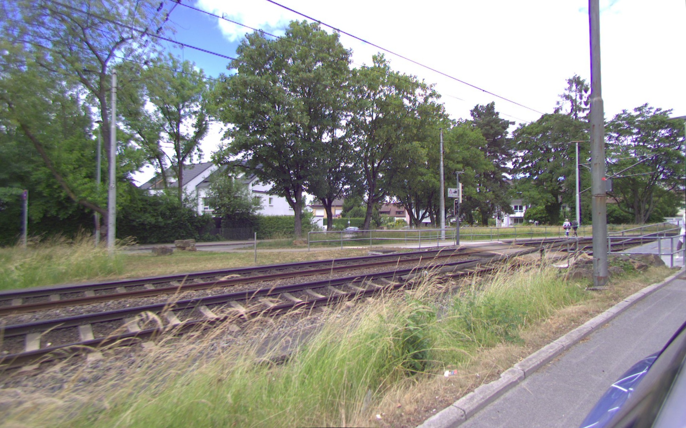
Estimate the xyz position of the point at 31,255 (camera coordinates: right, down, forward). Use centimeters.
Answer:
(-935, 133, 1080)

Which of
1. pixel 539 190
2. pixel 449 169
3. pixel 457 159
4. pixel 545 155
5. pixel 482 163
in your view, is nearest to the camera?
pixel 457 159

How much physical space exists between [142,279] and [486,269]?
33.7 ft

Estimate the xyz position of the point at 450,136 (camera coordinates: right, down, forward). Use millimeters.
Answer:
(10533, -6602, 33281)

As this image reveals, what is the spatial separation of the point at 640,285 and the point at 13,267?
1619 cm

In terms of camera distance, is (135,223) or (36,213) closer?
(36,213)

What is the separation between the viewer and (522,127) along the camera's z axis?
4930 cm

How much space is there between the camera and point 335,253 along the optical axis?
16.4 meters

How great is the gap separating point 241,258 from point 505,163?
52419mm

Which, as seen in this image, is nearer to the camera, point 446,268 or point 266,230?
point 446,268

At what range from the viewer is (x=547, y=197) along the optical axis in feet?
144

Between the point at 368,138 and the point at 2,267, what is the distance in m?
23.0

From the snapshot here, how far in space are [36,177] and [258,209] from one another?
82.8ft

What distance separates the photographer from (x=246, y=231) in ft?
125

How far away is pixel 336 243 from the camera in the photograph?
21.7 m

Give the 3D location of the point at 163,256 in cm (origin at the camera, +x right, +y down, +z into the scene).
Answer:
(-754, 195, 1529)

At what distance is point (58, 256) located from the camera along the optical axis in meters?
12.9

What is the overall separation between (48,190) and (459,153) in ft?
107

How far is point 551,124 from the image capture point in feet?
150

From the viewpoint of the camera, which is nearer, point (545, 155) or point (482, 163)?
point (482, 163)

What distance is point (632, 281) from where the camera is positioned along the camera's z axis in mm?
6996

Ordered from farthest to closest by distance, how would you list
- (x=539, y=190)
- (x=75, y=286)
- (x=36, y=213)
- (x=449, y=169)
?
(x=539, y=190), (x=449, y=169), (x=36, y=213), (x=75, y=286)

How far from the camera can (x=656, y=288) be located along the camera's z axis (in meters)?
6.72
